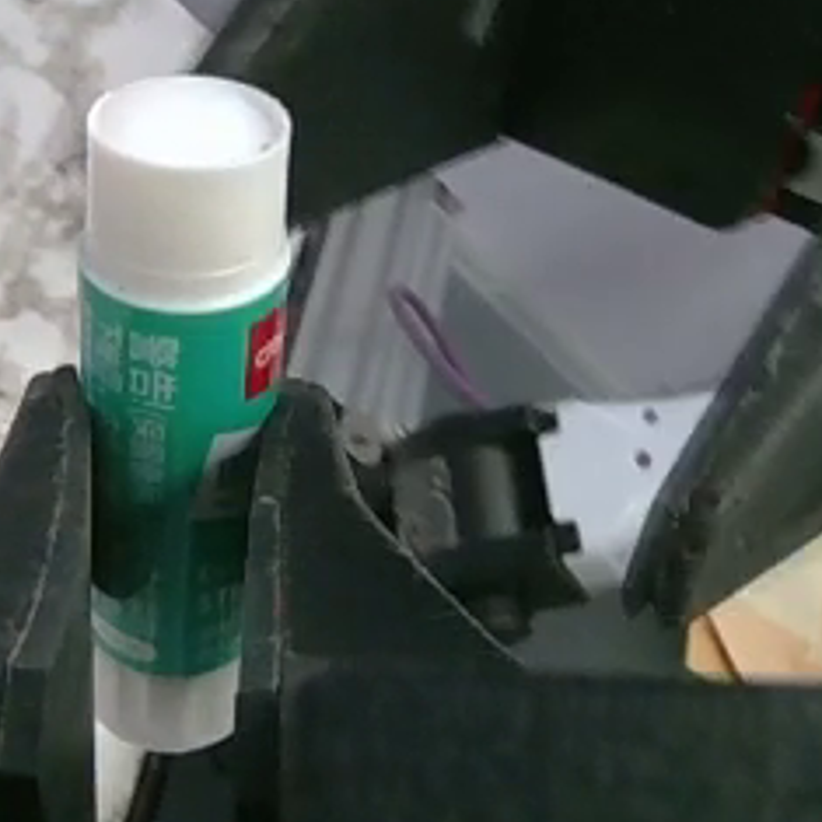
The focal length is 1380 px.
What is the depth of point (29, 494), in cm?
10.7
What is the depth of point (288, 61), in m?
0.15
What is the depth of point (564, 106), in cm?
19.1
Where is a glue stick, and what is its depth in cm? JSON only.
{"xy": [187, 400], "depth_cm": 12.1}
